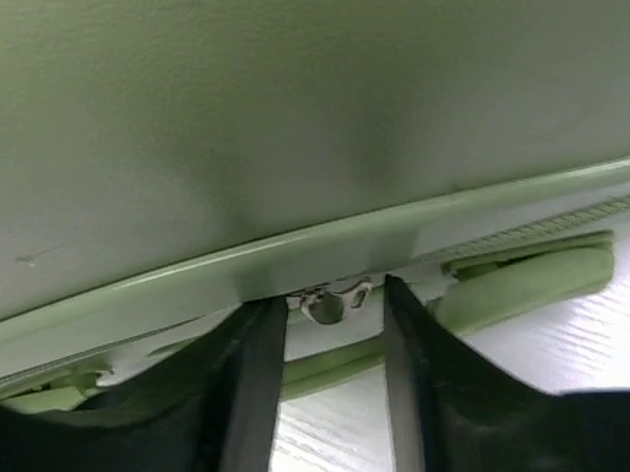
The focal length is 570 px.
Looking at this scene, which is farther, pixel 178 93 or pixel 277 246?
pixel 277 246

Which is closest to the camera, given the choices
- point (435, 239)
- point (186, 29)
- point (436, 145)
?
point (186, 29)

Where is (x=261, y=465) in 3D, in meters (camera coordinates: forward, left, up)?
(0.106, 0.010, -0.042)

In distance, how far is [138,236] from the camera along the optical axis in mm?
103

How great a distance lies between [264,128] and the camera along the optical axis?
0.083 meters

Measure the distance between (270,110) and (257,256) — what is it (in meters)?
0.038

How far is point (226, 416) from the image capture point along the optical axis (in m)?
0.079

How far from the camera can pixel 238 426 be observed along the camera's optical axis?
8.4cm

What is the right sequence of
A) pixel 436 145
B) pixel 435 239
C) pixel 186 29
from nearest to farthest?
pixel 186 29
pixel 436 145
pixel 435 239

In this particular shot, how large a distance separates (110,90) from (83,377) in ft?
0.458

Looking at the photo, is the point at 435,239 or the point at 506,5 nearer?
the point at 506,5

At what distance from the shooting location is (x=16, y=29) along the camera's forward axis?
6.5 cm

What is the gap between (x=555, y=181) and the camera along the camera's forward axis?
103 mm

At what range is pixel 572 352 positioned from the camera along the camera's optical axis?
216 mm

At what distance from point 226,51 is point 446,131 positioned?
37mm

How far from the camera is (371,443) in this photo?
23.4cm

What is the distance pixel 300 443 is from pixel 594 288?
14.1 centimetres

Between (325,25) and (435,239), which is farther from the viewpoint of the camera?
(435,239)

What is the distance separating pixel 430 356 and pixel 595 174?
47 mm

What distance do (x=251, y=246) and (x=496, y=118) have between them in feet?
0.167

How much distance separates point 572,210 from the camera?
116 millimetres

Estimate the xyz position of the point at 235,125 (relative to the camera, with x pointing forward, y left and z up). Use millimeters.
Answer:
(82, 11, 16)

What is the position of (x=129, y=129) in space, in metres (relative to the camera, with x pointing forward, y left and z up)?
(0.080, 0.025, 0.015)
